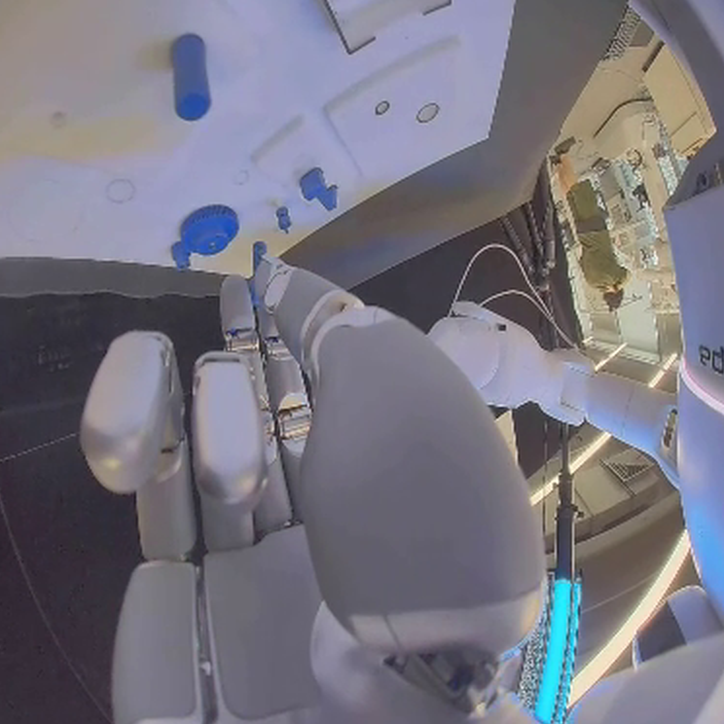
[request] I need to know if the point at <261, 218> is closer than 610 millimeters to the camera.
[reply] yes
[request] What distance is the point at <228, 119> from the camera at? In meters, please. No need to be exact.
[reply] 0.14
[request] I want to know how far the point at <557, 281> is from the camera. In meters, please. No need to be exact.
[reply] 1.26
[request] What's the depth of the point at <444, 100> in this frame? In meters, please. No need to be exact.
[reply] 0.19
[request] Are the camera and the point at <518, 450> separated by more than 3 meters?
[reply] no
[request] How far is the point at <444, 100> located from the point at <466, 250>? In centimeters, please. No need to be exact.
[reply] 55
